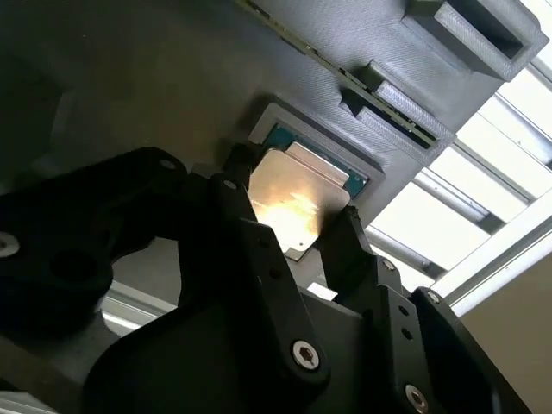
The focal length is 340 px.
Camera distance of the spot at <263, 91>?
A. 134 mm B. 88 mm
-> A
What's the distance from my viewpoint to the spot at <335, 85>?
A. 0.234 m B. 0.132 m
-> B
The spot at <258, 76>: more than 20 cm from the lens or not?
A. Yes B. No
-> B
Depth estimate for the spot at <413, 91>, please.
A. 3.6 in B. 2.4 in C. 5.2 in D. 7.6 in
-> C
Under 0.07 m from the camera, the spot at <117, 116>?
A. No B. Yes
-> A
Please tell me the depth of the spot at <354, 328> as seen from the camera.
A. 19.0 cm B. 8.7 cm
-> B
